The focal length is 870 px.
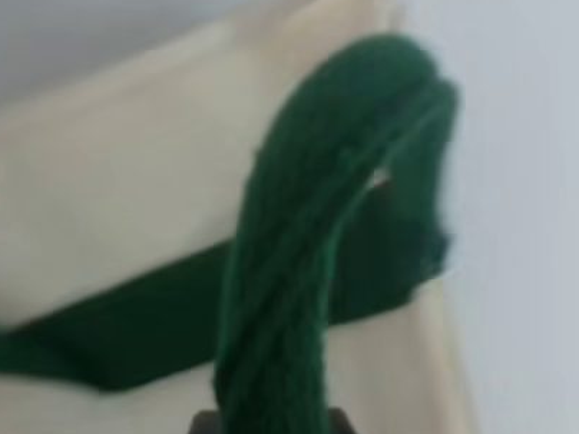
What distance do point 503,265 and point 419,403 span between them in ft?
0.233

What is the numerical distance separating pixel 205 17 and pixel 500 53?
0.131 meters

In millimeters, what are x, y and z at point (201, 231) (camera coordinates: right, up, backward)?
(-37, -6, -368)

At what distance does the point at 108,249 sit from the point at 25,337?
0.050 meters

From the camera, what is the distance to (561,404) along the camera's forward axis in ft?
1.254

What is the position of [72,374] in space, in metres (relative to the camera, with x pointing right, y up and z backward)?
(-0.091, -0.066, -0.357)

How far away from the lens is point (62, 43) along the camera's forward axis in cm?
37.6

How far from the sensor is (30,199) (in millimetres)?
363

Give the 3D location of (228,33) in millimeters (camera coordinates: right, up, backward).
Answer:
(-26, 79, -378)

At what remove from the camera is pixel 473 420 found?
374 millimetres

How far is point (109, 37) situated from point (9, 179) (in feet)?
0.247

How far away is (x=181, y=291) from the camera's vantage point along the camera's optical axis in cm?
36.4

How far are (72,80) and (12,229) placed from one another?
0.069 m

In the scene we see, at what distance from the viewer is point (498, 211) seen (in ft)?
1.269

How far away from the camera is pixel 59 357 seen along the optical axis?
14.05 inches

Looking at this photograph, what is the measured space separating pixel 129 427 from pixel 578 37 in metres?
0.261

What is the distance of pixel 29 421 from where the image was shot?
35.6 cm

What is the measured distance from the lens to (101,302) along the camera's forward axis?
1.184ft
